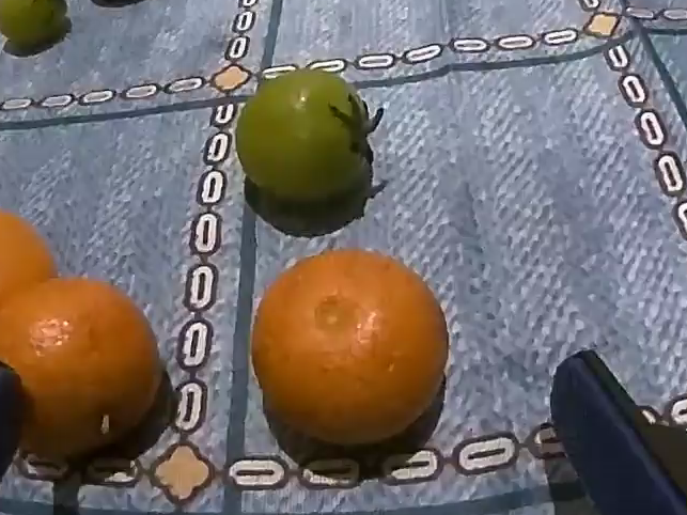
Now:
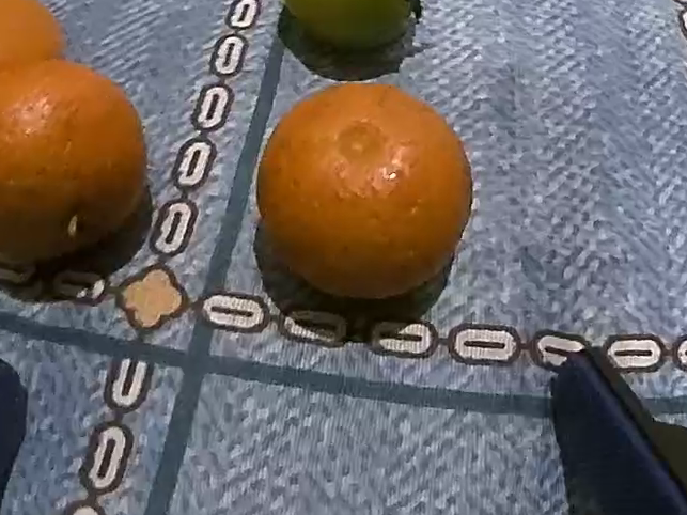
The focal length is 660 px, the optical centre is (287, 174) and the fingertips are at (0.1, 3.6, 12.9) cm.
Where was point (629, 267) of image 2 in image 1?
[610, 349]
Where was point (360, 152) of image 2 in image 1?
[336, 324]
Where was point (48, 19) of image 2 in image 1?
[35, 233]
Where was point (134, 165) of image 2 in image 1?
[150, 361]
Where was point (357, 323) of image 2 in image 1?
[368, 462]
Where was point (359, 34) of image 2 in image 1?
[320, 191]
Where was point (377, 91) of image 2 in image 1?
[343, 260]
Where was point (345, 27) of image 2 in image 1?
[306, 188]
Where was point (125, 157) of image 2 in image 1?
[143, 357]
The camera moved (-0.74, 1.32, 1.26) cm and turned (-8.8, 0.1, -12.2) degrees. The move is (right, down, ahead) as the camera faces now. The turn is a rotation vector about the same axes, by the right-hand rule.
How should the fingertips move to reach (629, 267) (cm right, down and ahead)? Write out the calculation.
Match in image 1: (610, 349)
Lens distortion: too large to triangulate
Depth by eye ≈ 12.1 cm
Right of the camera ≈ 7.0 cm
Down from the camera ≈ 1.9 cm
From the fingertips = (right, down, depth) - fingertips = (7.0, 1.9, 12.1) - (0.1, 3.6, 12.9) = (6.9, -1.7, -0.8) cm
Would closing now pinch that exact spot? no
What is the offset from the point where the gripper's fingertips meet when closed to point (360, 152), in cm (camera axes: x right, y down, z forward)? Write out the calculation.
Match in image 1: (336, 324)
Lens distortion: small
Corrected for the turn = (336, 324) rotated by (8.8, -0.1, 12.2) degrees = (312, 228)
Parallax in y = 228 - 152 = 76 px
Pixels from centre = 228 - 174 = 54 px
Depth = (focal length · move down - pixels from centre · move ahead) / parallax = (660 · 1.32 - 54 · 1.26) / 76 = (871.2 - 68.04) / 76 = 803.16 / 76 = 10.6 cm
Right of the camera = (x - centre x) · depth / focal length = (360 - 287) · 10.6 / 660 = 1.2 cm
Down from the camera = (y - centre y) · depth / focal length = (152 - 174) · 10.6 / 660 = -0.4 cm
From the fingertips = (right, down, depth) - fingertips = (1.2, -0.4, 10.6) - (0.1, 3.6, 12.9) = (1.1, -4.0, -2.3) cm
Would closing now pinch that exact spot? no
